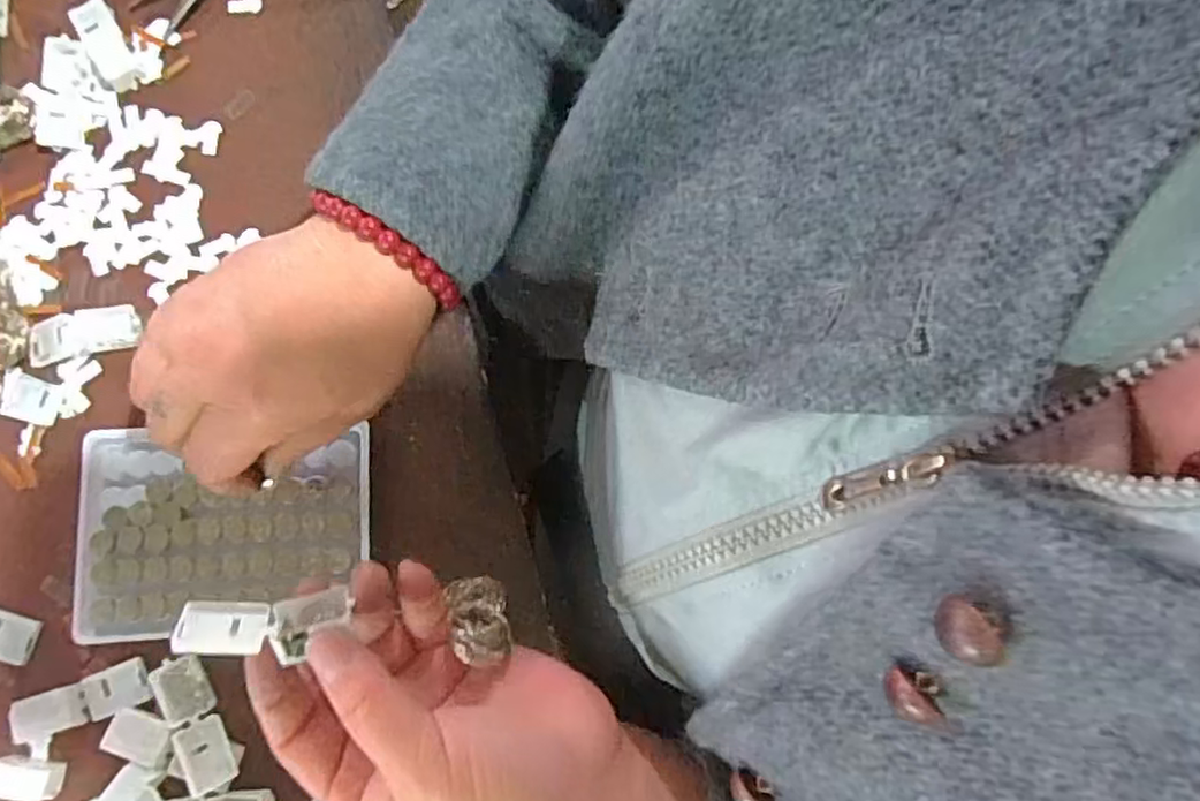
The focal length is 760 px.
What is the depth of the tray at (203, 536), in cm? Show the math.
Edges: (74, 539), (369, 539)
Real span ~ 13.3 cm
Apparent span = 369 - 74 = 295 px
Distance from the camera = focal length * real span / apparent span = 760 * 13.3 / 295 = 34.3 cm
